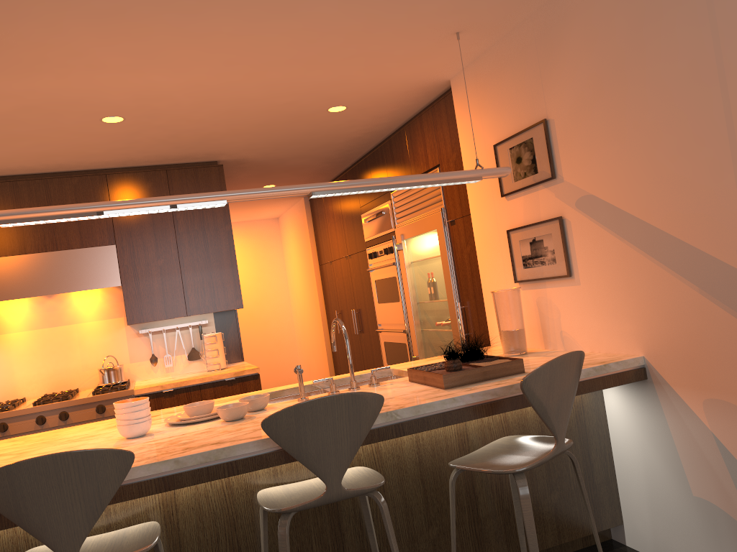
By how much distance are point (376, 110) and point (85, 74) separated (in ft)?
6.45

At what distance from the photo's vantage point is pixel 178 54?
2990 millimetres

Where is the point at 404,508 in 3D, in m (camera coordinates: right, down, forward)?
(0.15, 0.97, 2.65)

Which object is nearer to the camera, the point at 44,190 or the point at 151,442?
the point at 151,442

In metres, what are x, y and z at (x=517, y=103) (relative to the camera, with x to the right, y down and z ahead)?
(0.78, -0.91, 3.34)

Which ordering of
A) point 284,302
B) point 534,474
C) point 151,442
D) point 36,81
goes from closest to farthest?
point 151,442
point 534,474
point 36,81
point 284,302

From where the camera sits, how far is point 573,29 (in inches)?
113

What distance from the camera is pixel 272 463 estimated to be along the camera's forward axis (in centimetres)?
219

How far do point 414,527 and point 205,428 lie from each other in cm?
96

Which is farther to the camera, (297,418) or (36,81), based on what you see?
(36,81)

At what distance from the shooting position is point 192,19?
2.67 meters

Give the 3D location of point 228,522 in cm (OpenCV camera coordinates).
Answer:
(-53, 93, 242)

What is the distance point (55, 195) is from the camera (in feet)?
15.6

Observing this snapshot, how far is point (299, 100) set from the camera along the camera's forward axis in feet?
13.0

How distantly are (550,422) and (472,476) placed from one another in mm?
683

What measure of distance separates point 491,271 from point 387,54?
1.38 metres

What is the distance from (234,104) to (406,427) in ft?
7.79

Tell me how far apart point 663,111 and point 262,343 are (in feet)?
23.7

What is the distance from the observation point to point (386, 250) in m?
5.44

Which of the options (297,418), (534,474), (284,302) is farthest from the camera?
(284,302)

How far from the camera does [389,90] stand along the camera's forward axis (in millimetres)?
4023

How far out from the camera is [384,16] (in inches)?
115

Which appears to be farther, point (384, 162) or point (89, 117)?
point (384, 162)
